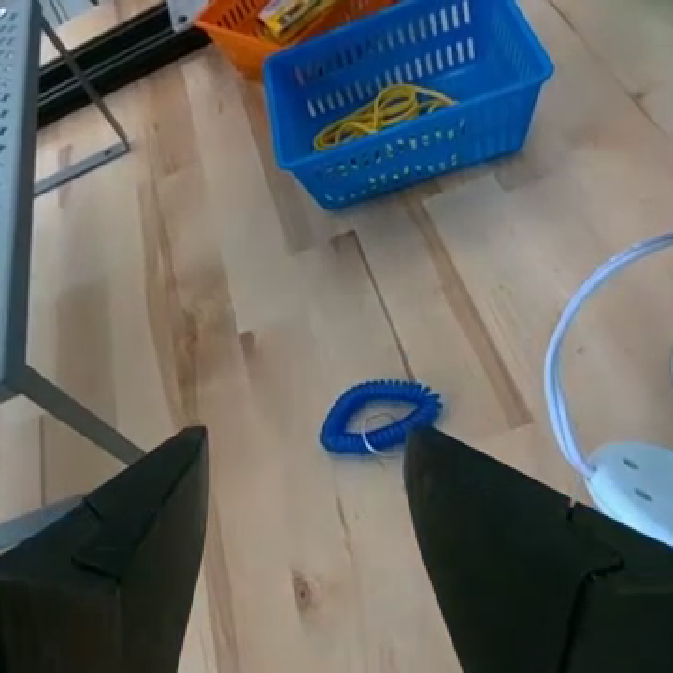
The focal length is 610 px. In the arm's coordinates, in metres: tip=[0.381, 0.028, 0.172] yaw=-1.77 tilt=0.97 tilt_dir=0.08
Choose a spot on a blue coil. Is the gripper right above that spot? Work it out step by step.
Blue coil: pixel (344, 442)
Where the gripper would land: (446, 607)
Offset right in the picture ≈ -0.036 m
Offset up in the picture ≈ 0.078 m
Picture right, in the arm's axes = (cos(yaw), sin(yaw)) = (cos(-1.77), sin(-1.77)) = (-0.198, -0.980)
Picture up, in the arm's axes = (-sin(yaw), cos(yaw)) = (0.980, -0.198)
Move = offset right × picture right + offset up × picture up = -0.036 × (-0.198, -0.980) + 0.078 × (0.980, -0.198) = (0.084, 0.020) m
Target = tip + move = (0.381, 0.028) + (0.084, 0.020) = (0.465, 0.048) m
Distance to move = √(0.084² + 0.020²) = 0.086 m
Lined up (within 0.02 m)? 0.086 ≥ 0.02, so no
